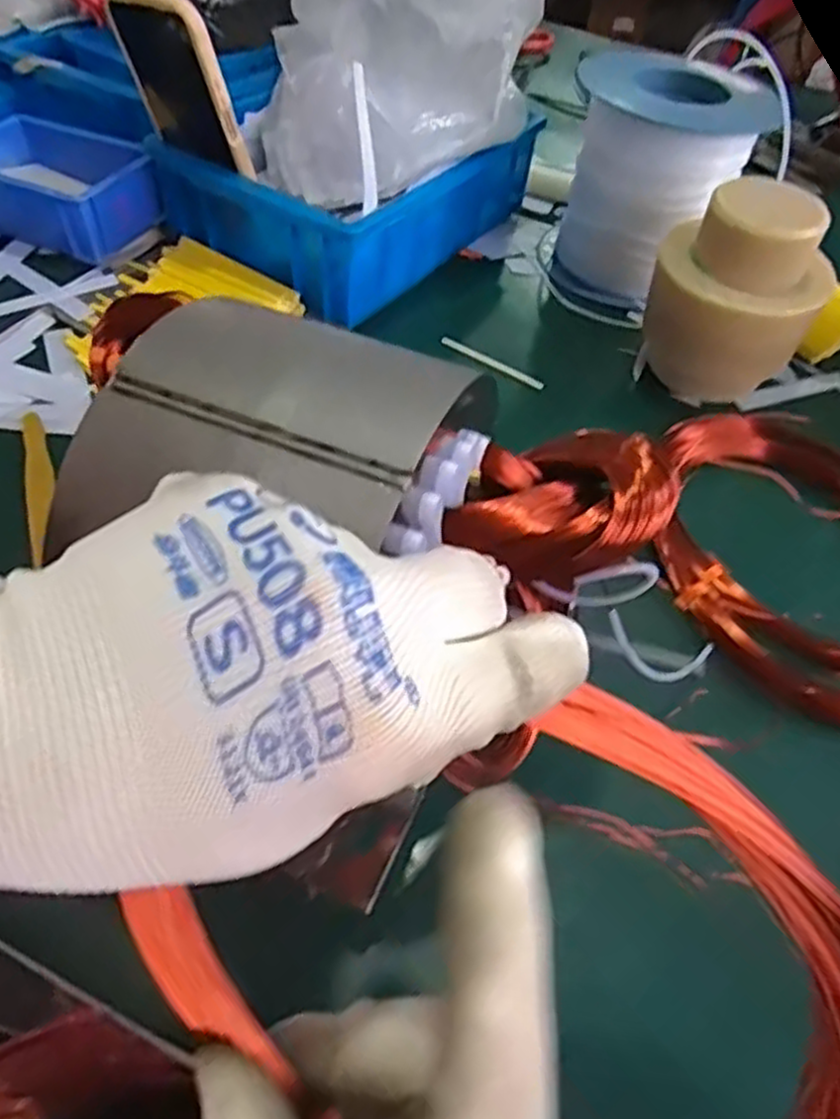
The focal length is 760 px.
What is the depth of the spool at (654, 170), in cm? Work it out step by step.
Edge pixels: (638, 48), (638, 326)
Real span ~ 22.0 cm
Span in the image = 326 - 48 = 278 px
Distance from the camera = focal length * real span / span in the image = 760 * 22.0 / 278 = 60.1 cm
